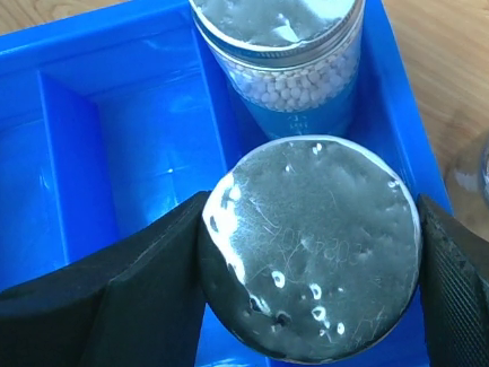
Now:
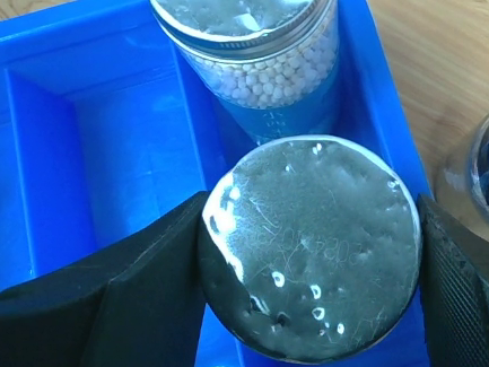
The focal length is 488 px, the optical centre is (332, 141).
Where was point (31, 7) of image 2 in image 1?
[55, 10]
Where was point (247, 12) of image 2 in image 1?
[286, 25]
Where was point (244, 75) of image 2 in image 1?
[273, 80]
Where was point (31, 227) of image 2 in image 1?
[63, 222]
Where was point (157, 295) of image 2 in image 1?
on the gripper
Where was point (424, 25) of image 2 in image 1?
[434, 31]
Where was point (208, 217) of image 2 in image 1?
on the gripper
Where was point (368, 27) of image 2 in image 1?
[387, 35]
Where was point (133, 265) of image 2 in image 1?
on the gripper
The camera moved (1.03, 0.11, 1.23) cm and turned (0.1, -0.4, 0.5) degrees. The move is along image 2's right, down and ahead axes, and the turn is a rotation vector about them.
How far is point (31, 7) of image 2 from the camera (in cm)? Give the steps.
In image 1: (55, 10)
Lens distortion: small
With the camera's turn undone = (55, 10) rotated by (-0.1, 0.4, -0.5) degrees = (58, 14)
Disparity in x = 58 - 31 = 27 px
Pixels from centre = 58 - 332 = -274 px
Depth = (focal length * move right - pixels from centre * move ahead) / disparity = (488 * 1.03 - (-274) * 1.23) / 27 = (502.64 - (-337.02)) / 27 = 839.66 / 27 = 31.1 cm
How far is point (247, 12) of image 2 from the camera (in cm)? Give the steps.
In image 1: (286, 25)
Lens distortion: small
With the camera's turn undone = (286, 25) rotated by (-0.1, 0.4, -0.5) degrees = (288, 26)
Disparity in x = 288 - 247 = 41 px
Pixels from centre = 288 - 332 = -44 px
Depth = (focal length * move right - pixels from centre * move ahead) / disparity = (488 * 1.03 - (-44) * 1.23) / 41 = (502.64 - (-54.12)) / 41 = 556.76 / 41 = 13.6 cm
